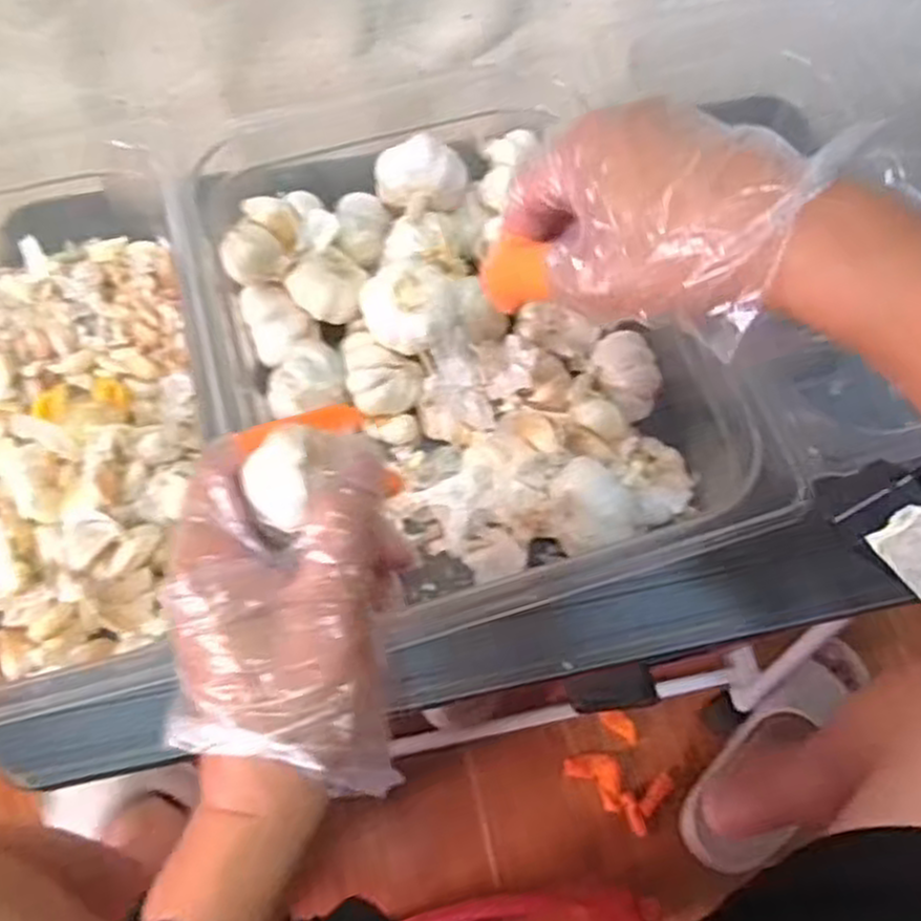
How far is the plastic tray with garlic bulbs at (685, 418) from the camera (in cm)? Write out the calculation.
Endpoints: (206, 434), (802, 434)
True size ≈ 34.5 cm
Size in the image = 802 − 206 = 596 px
Focal length ≈ 810 px
Depth = focal length × true size ÷ size in the image = 810 × 34.5 ÷ 596 = 46.9 cm
